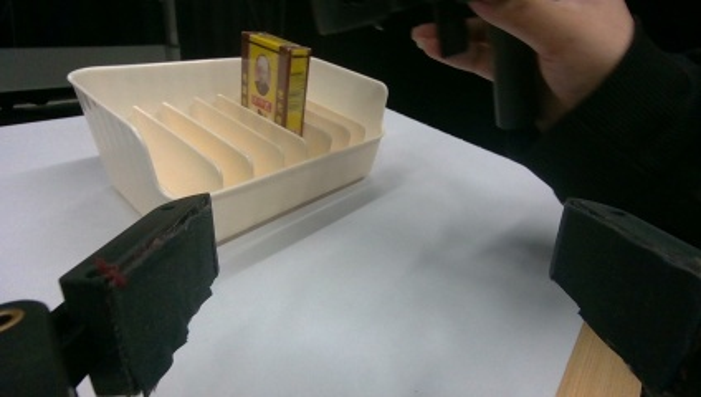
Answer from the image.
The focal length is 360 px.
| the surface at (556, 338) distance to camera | 238 millimeters |
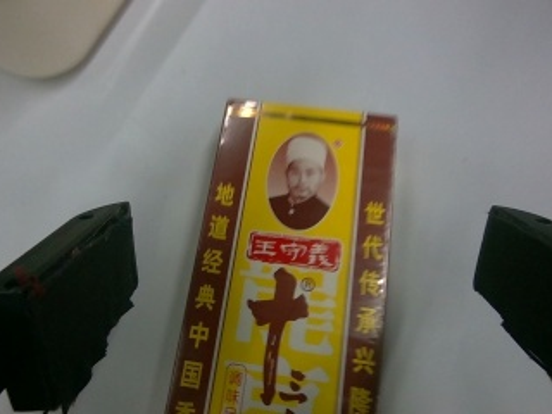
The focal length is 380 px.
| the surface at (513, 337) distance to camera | 82 millimeters |
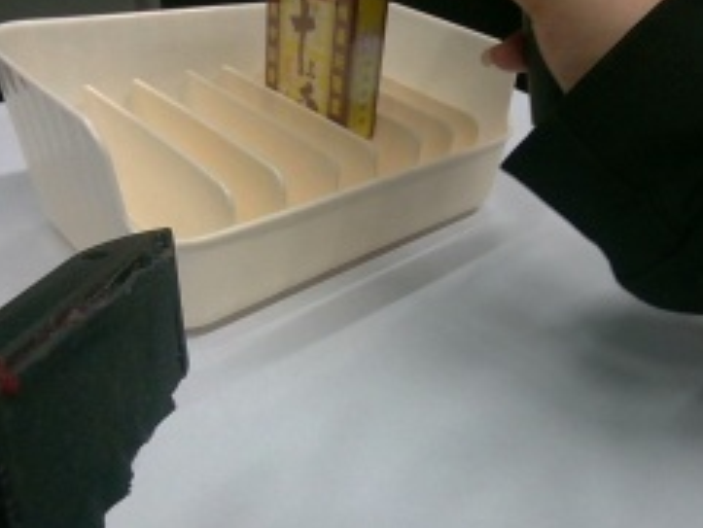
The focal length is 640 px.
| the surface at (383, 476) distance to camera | 219 millimeters |
